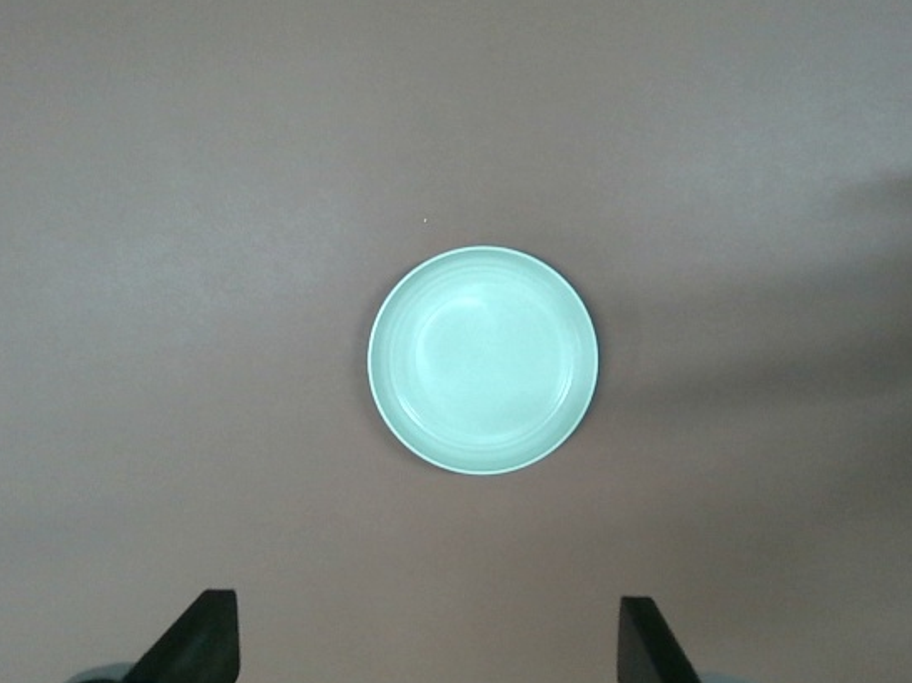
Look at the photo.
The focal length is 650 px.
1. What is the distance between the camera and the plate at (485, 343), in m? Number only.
0.540
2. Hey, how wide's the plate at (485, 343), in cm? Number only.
18.6
